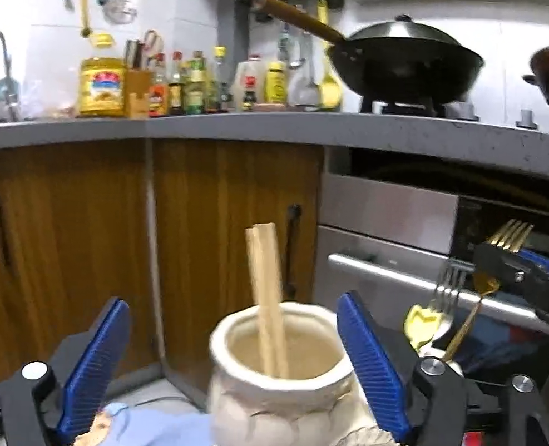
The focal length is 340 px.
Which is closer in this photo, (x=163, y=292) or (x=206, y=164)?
(x=206, y=164)

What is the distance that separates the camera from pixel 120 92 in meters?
1.010

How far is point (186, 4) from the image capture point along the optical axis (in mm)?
1057

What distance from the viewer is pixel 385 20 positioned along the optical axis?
0.878 meters

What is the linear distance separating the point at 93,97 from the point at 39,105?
187 mm

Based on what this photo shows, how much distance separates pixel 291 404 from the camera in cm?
15.5

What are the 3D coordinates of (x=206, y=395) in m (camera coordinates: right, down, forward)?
(-0.170, 0.462, 0.818)

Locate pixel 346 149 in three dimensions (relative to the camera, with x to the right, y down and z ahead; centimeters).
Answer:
(11.7, -11.6, 53.3)

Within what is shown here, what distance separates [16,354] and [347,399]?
2.537ft

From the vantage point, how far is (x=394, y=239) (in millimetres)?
429

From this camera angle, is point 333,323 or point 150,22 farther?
point 150,22

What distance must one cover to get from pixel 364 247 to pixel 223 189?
288 mm

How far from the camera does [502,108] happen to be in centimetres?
72.2

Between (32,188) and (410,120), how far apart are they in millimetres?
683

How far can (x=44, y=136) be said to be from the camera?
545 mm

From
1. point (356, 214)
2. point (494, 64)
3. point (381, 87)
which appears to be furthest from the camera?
point (494, 64)

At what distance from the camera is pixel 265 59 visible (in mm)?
1171

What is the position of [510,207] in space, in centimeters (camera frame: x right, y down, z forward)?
(27.3, -1.5, 32.5)

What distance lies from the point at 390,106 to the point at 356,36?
184mm

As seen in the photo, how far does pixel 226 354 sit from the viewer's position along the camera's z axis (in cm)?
17.0

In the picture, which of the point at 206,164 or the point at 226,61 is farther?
the point at 226,61

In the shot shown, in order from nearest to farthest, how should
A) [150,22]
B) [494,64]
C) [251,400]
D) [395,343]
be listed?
[395,343] < [251,400] < [494,64] < [150,22]

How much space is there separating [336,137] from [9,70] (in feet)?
3.269
